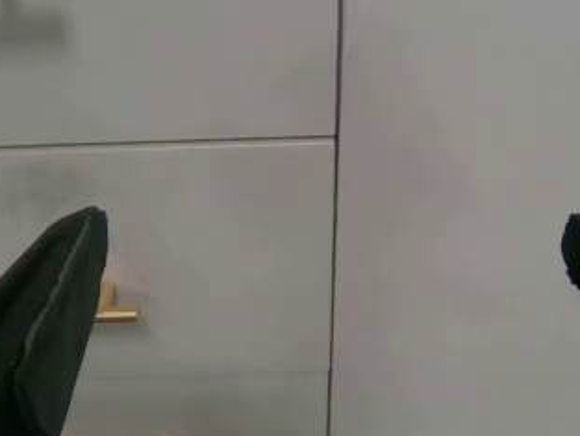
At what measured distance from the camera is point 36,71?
0.285 meters

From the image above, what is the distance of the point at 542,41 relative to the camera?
0.917ft

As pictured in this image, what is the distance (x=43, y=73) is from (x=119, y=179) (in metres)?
0.068

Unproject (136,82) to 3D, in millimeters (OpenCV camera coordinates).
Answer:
(-73, -64, 290)

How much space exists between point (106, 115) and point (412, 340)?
273 millimetres

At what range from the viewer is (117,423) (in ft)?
1.684

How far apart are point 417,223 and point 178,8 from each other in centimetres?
18.5

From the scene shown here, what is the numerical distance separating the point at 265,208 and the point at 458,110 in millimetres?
119

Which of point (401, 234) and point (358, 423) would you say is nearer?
point (401, 234)

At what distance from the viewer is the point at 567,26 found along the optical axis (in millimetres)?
273

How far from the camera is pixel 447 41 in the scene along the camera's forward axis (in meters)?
0.279

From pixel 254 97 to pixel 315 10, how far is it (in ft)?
0.172

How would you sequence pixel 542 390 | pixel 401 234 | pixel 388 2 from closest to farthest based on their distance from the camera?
pixel 388 2
pixel 401 234
pixel 542 390

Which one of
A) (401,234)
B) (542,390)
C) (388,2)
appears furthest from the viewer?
(542,390)

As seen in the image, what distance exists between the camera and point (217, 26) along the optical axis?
27.1 centimetres

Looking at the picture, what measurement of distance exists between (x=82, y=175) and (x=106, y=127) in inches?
1.43

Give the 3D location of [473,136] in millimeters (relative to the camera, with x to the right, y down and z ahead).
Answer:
(97, -43, 318)

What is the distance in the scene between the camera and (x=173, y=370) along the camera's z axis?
1.512 feet

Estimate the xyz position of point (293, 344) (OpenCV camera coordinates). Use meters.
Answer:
(0.003, 0.093, 0.441)

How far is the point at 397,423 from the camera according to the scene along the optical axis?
53.2cm

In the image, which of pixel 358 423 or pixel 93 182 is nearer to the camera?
pixel 93 182

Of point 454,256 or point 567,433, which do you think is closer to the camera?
point 454,256

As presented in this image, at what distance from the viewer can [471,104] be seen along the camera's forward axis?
0.996 feet
